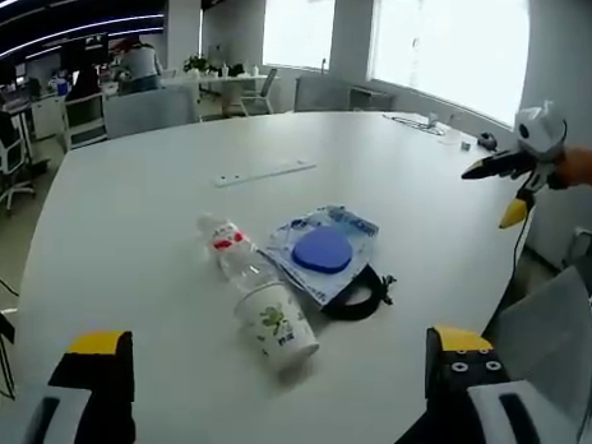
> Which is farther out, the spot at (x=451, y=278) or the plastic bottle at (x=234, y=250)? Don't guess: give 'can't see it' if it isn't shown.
The spot at (x=451, y=278).
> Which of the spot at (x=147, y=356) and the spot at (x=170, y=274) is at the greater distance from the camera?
The spot at (x=170, y=274).
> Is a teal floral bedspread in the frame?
No.
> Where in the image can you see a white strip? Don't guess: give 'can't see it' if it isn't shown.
(x=267, y=172)
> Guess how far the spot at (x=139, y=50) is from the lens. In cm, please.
About 184.2cm.
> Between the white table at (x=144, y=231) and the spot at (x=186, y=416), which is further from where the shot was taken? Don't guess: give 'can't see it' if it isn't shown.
The white table at (x=144, y=231).
